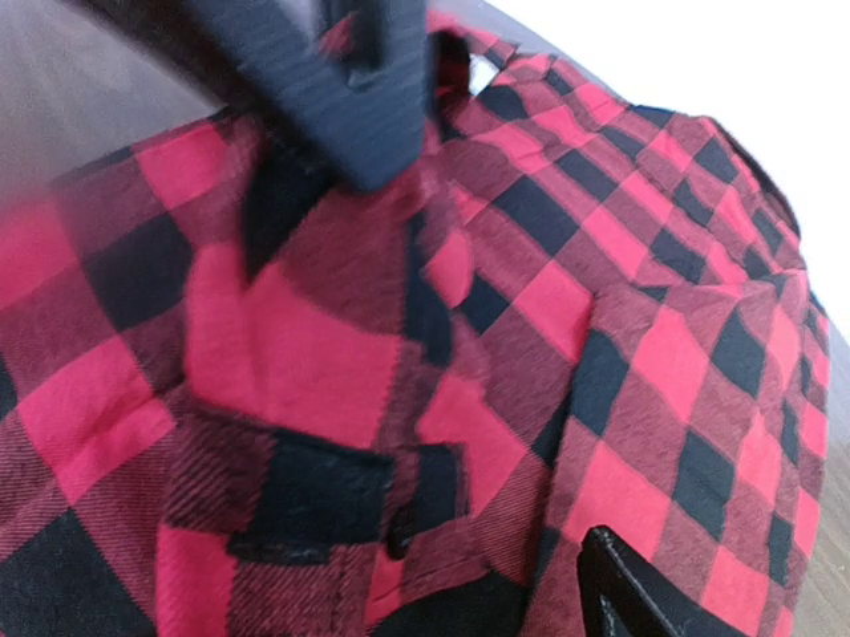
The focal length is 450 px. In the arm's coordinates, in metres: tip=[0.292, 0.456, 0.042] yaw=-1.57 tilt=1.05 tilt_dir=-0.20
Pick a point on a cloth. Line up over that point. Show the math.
Cloth: pixel (521, 348)
Going straight down, the gripper lands at: (412, 561)
Error right in the picture ≈ 0.043 m
Error up in the picture ≈ 0.077 m
Picture right, in the arm's axes = (cos(yaw), sin(yaw)) = (cos(-1.57), sin(-1.57)) = (0.001, -1.000)
Picture up, in the arm's axes = (-sin(yaw), cos(yaw)) = (1.000, 0.001)
Move = error right · picture right + error up · picture up = 0.043 · (0.001, -1.000) + 0.077 · (1.000, 0.001) = (0.077, -0.043) m
Goal = tip + move = (0.292, 0.456) + (0.077, -0.043) = (0.369, 0.413) m
Distance to move = √(0.077² + (-0.043)²) = 0.088 m
Lined up before the move (within 0.02 m)? 0.088 ≥ 0.02, so no
